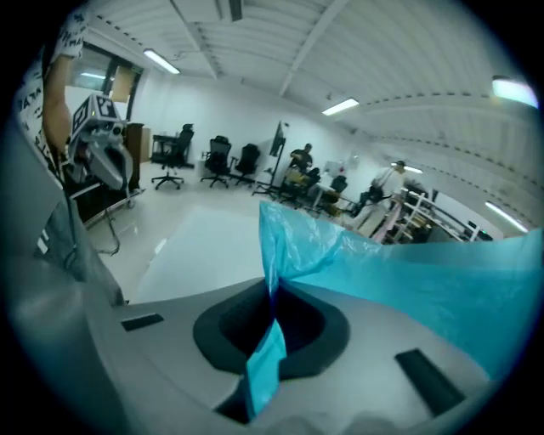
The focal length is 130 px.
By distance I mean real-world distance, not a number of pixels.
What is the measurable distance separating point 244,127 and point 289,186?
202.1 cm

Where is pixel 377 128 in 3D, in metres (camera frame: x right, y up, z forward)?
(2.704, 2.267, 2.376)

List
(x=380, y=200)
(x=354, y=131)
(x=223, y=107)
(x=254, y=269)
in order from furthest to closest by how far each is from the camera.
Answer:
(x=354, y=131)
(x=223, y=107)
(x=380, y=200)
(x=254, y=269)

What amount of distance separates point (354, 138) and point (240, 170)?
139.98 inches

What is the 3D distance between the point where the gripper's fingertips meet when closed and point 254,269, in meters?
0.248

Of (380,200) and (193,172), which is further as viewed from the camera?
(193,172)

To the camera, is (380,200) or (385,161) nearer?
(380,200)

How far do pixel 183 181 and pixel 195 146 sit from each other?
51.00 inches

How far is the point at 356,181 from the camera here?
12.567 feet

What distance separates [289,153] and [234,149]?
1.530m

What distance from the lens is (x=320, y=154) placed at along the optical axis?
3433mm

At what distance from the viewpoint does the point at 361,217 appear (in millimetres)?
2096

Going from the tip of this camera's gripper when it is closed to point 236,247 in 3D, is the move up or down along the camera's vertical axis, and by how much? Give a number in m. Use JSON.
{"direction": "down", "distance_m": 0.046}

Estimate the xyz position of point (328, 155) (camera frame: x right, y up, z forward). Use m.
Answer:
(1.639, 1.822, 3.451)

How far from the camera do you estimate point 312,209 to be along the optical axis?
127.53 inches

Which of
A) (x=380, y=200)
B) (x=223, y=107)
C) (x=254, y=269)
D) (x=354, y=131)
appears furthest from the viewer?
(x=354, y=131)

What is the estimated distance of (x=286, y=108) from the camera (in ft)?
9.224

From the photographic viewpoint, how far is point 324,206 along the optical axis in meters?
3.583

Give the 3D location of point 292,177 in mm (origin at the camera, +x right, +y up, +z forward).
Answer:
(412, 840, 2694)

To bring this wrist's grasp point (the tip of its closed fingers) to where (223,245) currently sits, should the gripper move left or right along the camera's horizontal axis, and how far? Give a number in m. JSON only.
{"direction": "left", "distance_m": 0.147}

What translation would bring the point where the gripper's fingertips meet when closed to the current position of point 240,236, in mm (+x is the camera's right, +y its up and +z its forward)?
(-108, -20, 326)

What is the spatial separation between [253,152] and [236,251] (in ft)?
10.934

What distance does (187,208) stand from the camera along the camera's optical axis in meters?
1.751

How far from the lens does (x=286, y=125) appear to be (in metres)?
2.419

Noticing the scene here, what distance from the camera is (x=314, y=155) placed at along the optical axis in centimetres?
344.7

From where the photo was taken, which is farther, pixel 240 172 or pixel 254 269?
pixel 240 172

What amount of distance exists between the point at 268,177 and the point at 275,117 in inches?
65.88
